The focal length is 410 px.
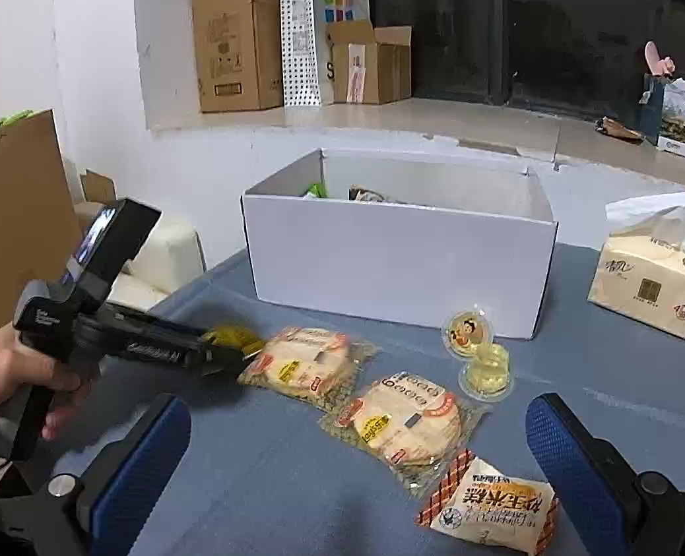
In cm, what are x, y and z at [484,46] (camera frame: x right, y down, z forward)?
(37.6, -62.2, 91.2)

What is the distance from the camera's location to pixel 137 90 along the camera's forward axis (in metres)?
0.844

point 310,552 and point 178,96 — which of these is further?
point 178,96

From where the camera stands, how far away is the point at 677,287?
0.307 m

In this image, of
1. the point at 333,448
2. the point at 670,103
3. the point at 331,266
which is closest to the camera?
the point at 333,448

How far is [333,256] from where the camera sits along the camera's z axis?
37.2cm

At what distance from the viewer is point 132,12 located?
0.735 meters

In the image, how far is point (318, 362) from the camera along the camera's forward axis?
317 mm

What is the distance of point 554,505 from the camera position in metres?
0.193

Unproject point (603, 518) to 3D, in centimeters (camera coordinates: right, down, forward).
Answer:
(5.4, 5.0, 6.1)

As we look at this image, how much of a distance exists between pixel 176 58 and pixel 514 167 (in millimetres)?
890

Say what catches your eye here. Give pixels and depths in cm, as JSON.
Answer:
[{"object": "white box", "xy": [394, 254], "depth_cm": 35.1}, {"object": "packet", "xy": [233, 335], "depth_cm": 34.4}, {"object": "tissue pack", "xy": [652, 281], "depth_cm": 32.8}, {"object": "orange-checked rice snack", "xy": [490, 505], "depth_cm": 19.8}, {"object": "paper bag", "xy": [318, 30], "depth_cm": 83.8}]

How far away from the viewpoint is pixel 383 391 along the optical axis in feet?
0.934

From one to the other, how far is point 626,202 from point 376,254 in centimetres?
27.2

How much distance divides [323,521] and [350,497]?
2.4 cm

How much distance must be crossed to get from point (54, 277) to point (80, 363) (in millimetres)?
746

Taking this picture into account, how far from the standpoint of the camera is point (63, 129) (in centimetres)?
113.2
